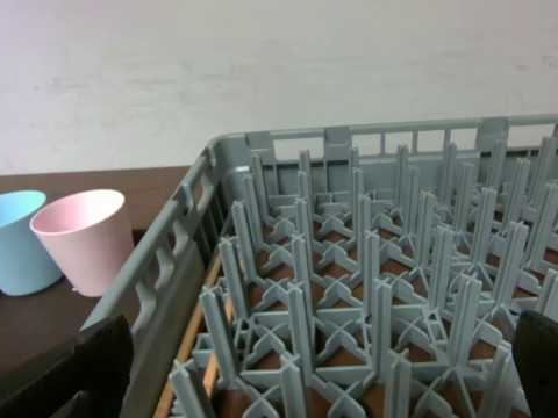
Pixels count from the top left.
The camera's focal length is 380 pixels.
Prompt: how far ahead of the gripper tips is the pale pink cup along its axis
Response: 0.200 metres or so.

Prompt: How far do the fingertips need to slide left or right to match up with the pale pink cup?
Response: Probably 0.208 metres to the left.

